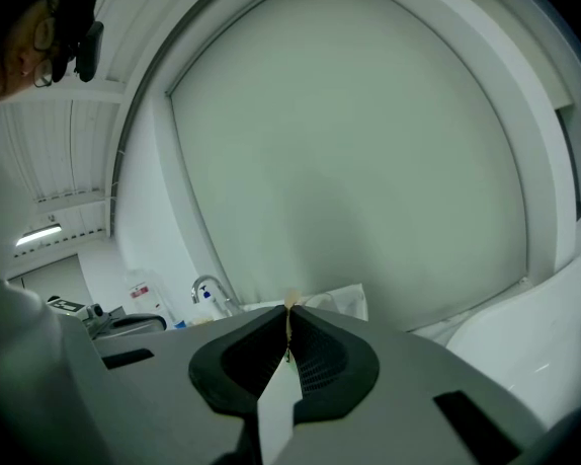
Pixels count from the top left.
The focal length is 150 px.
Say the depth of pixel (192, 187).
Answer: 82cm
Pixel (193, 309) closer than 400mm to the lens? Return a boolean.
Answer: false
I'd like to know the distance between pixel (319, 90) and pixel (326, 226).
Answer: 52cm
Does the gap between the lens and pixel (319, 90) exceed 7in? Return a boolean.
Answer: true
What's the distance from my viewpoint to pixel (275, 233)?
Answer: 65cm
